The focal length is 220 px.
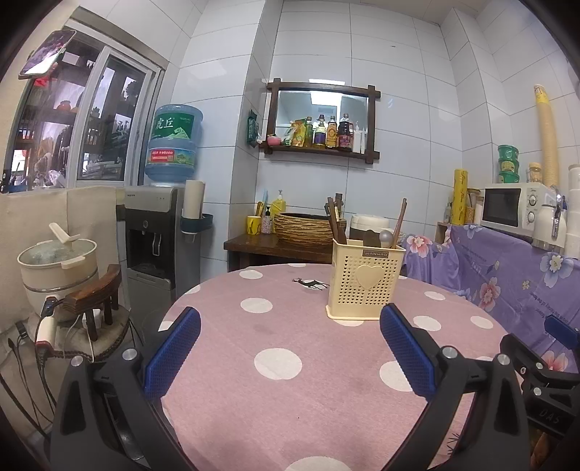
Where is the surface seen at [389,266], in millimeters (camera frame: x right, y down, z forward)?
(190, 44, 396)

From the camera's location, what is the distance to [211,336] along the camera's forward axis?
0.33 m

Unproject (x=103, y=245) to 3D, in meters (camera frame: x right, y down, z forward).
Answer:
(-0.857, 0.009, 0.752)

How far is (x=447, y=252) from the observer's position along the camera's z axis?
36.26 inches

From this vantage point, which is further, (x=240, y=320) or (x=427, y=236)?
(x=427, y=236)

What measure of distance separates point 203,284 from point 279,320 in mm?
237

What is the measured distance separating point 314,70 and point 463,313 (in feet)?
5.42

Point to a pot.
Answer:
(58, 261)

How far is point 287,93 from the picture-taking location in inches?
50.96

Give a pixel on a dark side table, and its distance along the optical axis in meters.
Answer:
(276, 246), 1.041 meters

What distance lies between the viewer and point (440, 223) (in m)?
1.25

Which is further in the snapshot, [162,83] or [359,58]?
[359,58]

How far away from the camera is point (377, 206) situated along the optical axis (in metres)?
1.36

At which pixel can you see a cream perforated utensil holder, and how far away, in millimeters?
(365,281), 404 millimeters

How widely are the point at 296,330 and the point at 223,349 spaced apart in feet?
0.45

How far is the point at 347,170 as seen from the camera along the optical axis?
134.4 cm

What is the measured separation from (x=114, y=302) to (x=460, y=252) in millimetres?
1542

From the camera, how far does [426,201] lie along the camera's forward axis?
1.30 meters

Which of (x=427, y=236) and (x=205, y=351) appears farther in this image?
(x=427, y=236)

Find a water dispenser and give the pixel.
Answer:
(160, 232)

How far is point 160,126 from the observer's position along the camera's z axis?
0.79 meters
